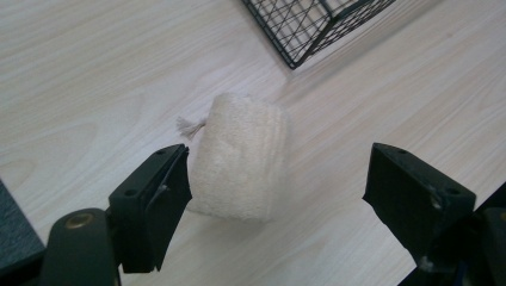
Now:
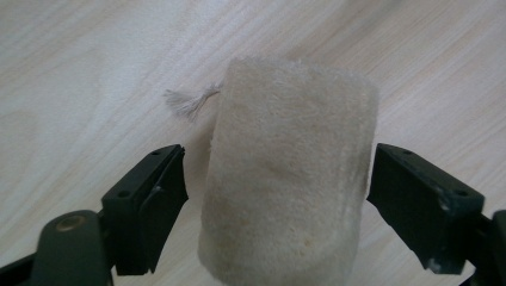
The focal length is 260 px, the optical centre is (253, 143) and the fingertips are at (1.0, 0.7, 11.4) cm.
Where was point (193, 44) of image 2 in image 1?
[197, 97]
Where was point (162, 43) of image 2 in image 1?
[181, 94]
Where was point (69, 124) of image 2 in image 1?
[115, 134]
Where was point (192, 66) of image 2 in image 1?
[195, 107]
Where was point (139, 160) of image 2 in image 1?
[145, 159]
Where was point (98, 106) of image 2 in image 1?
[135, 125]
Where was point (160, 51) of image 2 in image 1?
[179, 98]
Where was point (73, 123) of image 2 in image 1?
[118, 133]
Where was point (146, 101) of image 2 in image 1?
[164, 124]
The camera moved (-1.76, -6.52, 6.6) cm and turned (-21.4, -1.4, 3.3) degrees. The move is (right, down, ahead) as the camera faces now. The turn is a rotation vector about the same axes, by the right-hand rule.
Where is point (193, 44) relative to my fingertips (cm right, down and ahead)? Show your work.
Same point in image 1: (197, 97)
Lens distortion: small
Corrected for the turn = (197, 97) rotated by (21.4, 1.4, -3.3) degrees = (190, -11)
Shift in y = -11 - 44 = -55 px
Pixels from centre = -11 - 143 = -154 px
Depth = (focal length × move down - pixels from centre × move ahead) / shift = (260 × (-6.52) - (-154) × 6.6) / (-55) = (-1695.2 - (-1016.4)) / (-55) = -678.8 / (-55) = 12.3 cm
Right of the camera = (x - centre x) × depth / focal length = (193 - 253) × 12.3 / 260 = -2.8 cm
Down from the camera = (y - centre y) × depth / focal length = (44 - 143) × 12.3 / 260 = -4.7 cm
From the fingertips = (right, down, depth) - fingertips = (-2.8, -4.7, 12.3) - (1.0, 0.7, 11.4) = (-3.8, -5.4, 0.9) cm
Would the fingertips close on that exact spot? no
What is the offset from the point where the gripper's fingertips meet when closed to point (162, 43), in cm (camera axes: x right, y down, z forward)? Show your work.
Same point in image 1: (181, 94)
Lens distortion: small
Corrected for the turn = (181, 94) rotated by (21.4, 1.4, -3.3) degrees = (171, -14)
Shift in y = -14 - 43 = -57 px
Pixels from centre = -14 - 143 = -157 px
Depth = (focal length × move down - pixels from centre × move ahead) / shift = (260 × (-6.52) - (-157) × 6.6) / (-57) = (-1695.2 - (-1036.2)) / (-57) = -659 / (-57) = 11.6 cm
Right of the camera = (x - centre x) × depth / focal length = (162 - 253) × 11.6 / 260 = -4.1 cm
Down from the camera = (y - centre y) × depth / focal length = (43 - 143) × 11.6 / 260 = -4.5 cm
From the fingertips = (right, down, depth) - fingertips = (-4.1, -4.5, 11.6) - (1.0, 0.7, 11.4) = (-5.1, -5.2, 0.2) cm
Would the fingertips close on that exact spot? no
